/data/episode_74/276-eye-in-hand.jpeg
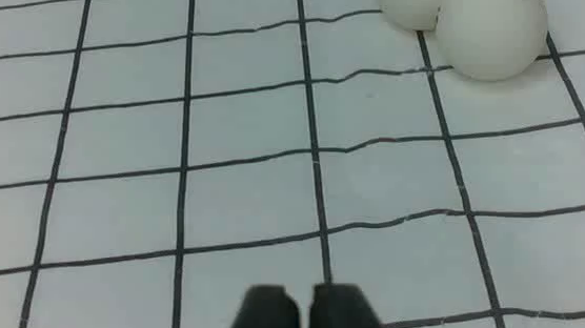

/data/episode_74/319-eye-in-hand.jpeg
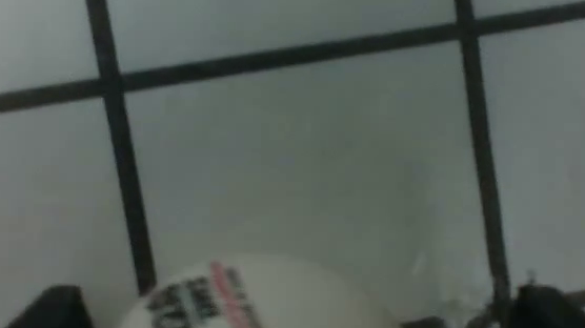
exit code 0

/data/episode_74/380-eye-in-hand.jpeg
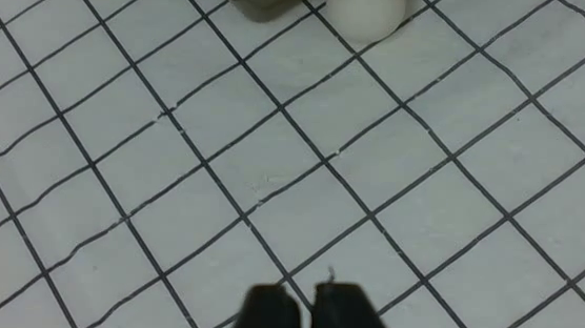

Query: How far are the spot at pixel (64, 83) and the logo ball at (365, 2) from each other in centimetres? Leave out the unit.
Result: 17.3
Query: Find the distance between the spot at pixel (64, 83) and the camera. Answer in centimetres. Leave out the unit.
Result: 51.8
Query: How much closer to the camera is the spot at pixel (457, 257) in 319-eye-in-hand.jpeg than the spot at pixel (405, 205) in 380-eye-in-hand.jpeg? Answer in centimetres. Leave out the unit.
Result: 30.8
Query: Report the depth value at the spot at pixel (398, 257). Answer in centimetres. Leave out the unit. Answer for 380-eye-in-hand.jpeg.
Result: 42.8
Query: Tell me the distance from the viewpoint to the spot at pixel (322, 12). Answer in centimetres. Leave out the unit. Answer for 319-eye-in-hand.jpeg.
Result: 12.3
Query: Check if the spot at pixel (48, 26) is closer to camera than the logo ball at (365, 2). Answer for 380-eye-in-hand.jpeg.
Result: No
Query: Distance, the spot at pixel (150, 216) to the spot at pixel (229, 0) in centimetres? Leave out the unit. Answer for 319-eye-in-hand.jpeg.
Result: 3.0
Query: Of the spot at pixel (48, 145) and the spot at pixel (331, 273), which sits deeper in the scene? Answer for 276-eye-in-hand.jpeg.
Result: spot at pixel (48, 145)
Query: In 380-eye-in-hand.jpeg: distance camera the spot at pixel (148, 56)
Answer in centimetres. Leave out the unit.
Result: 51.3
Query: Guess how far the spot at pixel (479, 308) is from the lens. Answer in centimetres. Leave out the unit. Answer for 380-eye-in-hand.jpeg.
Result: 40.9
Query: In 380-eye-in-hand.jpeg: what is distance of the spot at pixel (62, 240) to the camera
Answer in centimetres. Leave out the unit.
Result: 47.2
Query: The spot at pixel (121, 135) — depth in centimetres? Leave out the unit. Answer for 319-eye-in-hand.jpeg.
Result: 12.1
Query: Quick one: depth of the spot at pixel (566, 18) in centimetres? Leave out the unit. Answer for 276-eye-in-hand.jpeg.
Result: 37.4
